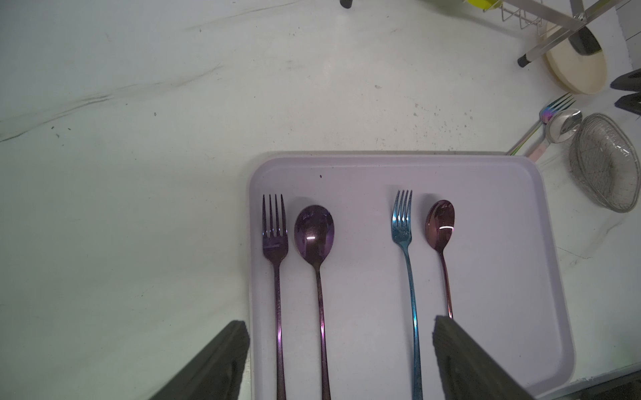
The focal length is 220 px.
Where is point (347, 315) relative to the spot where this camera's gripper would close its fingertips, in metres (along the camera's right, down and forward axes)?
(0.023, 0.059, 0.129)

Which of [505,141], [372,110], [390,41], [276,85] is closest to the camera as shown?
[276,85]

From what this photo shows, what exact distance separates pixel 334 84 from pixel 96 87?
0.231 meters

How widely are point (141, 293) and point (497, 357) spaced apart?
377 millimetres

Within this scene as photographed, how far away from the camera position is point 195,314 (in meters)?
0.192

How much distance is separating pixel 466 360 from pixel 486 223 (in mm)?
280

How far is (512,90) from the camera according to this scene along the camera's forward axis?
355mm

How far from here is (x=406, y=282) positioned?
247mm

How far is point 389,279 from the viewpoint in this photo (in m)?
0.242

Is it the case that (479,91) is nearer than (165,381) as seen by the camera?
No

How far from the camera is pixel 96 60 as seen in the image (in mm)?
207

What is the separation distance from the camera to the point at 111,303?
0.179m

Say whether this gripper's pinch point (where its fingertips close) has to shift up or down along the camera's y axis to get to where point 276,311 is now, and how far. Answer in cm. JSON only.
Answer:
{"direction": "down", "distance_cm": 4.6}

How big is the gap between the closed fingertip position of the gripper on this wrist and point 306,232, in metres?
0.120

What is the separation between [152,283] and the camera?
7.40 inches

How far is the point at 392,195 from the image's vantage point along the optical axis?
26.1 centimetres

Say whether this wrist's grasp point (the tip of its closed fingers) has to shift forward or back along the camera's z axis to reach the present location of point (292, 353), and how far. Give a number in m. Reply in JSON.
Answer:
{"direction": "forward", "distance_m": 0.110}

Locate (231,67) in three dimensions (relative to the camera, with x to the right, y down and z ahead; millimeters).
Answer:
(-100, -131, 239)

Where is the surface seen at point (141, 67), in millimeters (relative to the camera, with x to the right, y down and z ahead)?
(-177, -119, 216)

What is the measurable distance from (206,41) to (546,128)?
0.501m

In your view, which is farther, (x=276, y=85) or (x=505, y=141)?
(x=505, y=141)

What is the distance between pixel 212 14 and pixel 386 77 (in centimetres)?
21.3

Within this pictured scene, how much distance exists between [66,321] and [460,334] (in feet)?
0.864

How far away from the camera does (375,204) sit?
0.253 m

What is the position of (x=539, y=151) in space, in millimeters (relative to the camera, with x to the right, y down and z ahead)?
(331, -68, 346)

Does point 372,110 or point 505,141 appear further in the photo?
point 505,141

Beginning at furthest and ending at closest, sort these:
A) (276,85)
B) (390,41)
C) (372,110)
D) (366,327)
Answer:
(390,41) → (372,110) → (276,85) → (366,327)
